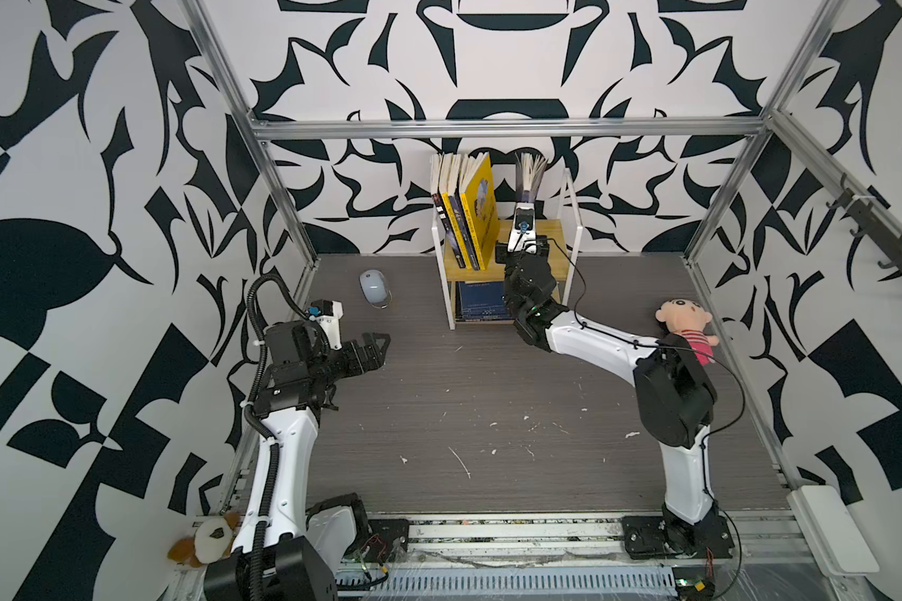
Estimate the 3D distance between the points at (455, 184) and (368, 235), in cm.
53.0
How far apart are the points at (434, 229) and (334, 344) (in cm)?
28.4
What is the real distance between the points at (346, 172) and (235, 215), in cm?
28.6
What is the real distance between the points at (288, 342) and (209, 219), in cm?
42.9
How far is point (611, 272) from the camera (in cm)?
128.4
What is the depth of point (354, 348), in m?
0.70
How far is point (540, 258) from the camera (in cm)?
66.7
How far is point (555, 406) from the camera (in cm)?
93.5
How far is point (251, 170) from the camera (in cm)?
101.0
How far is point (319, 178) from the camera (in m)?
1.08
